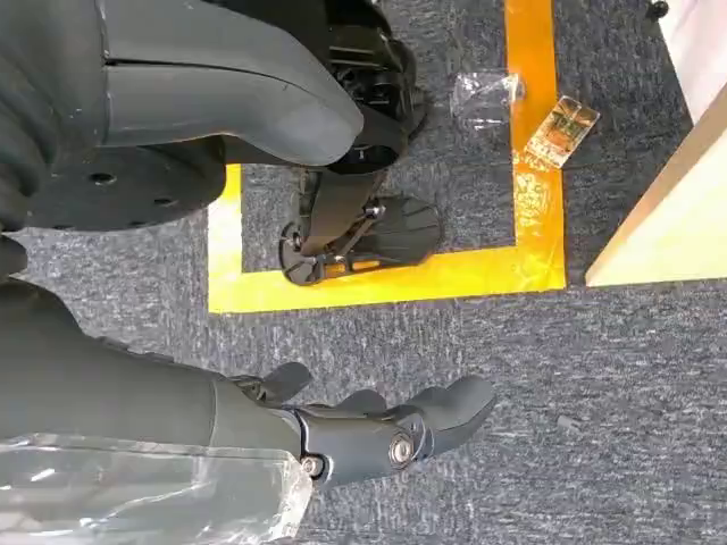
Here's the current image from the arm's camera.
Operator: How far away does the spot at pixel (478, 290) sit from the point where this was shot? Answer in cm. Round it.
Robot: 63
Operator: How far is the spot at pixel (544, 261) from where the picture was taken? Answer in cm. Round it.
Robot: 61
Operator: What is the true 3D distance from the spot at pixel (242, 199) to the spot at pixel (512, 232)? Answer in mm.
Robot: 407
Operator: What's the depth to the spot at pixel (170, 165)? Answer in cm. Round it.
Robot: 18
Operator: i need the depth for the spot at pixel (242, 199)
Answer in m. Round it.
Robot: 0.76
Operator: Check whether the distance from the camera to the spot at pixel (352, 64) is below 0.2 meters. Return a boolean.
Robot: false
